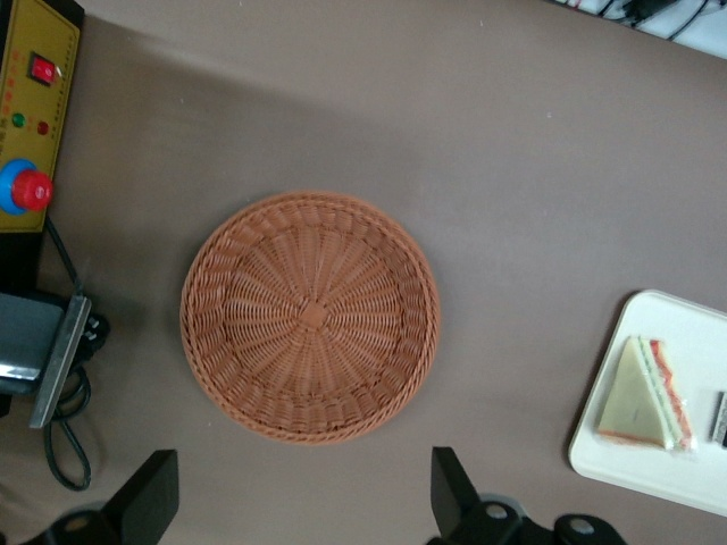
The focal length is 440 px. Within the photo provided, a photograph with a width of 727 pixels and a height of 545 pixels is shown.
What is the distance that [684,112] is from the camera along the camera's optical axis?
560mm

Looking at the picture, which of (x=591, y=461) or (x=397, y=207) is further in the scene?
(x=591, y=461)

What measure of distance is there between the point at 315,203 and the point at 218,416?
300 millimetres

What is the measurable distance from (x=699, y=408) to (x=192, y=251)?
70.6 cm

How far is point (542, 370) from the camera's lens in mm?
585

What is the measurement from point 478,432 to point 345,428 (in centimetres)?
18.6

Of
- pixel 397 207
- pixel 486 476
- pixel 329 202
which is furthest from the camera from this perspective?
pixel 486 476

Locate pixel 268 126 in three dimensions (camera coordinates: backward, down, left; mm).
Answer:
(-532, -184, 118)

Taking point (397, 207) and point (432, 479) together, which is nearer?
point (432, 479)

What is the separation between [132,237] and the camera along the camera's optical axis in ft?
1.756

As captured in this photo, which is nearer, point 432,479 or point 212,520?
point 432,479

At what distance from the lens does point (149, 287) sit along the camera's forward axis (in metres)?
0.543

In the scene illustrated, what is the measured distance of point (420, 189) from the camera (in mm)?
550

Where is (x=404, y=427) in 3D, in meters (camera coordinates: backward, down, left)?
(-0.581, 0.197, -0.051)

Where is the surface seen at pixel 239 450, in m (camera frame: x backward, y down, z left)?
(-0.571, 0.224, 0.166)

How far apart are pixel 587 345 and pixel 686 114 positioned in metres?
0.322

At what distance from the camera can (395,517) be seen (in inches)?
23.36

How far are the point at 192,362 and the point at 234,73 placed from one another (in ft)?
1.135

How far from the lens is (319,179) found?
1.777 feet

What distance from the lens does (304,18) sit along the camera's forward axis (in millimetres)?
522

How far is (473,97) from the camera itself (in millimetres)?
542

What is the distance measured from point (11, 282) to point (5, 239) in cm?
5.6

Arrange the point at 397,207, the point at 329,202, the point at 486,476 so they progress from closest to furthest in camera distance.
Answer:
the point at 329,202 → the point at 397,207 → the point at 486,476
